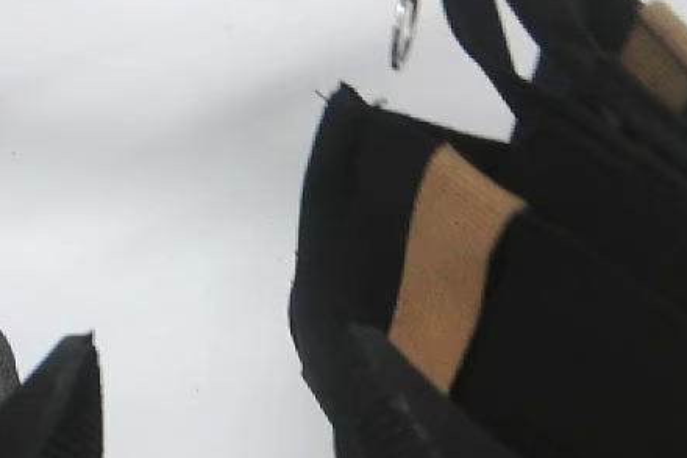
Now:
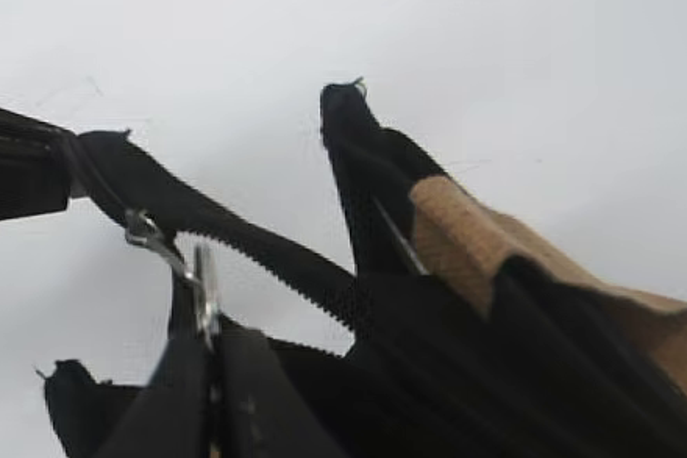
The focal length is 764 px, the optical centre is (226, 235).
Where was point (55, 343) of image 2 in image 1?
[186, 162]
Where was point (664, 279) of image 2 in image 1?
out of view
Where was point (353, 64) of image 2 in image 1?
out of view
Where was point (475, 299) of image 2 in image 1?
[680, 90]
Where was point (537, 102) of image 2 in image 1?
hidden
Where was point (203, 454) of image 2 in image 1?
on the gripper
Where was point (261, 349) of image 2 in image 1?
on the gripper
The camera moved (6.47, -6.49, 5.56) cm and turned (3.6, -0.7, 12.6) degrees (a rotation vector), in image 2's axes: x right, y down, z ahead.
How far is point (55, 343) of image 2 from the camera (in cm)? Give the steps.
Match in image 1: (186, 162)
Lens distortion: small
With the camera's turn undone = (186, 162) rotated by (-3.6, 0.7, -12.6) degrees = (186, 219)
Shift in x = 186 - 55 = 131 px
Pixels from centre = 186 - 226 = -40 px
Depth = (focal length * move right - pixels from centre * move ahead) / shift = (764 * 6.47 - (-40) * 5.56) / 131 = (4943.08 - (-222.4)) / 131 = 5165.48 / 131 = 39.4 cm
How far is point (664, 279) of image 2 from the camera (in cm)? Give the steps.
Match in image 1: out of view, so can't triangulate
Depth ~ 31.8 cm
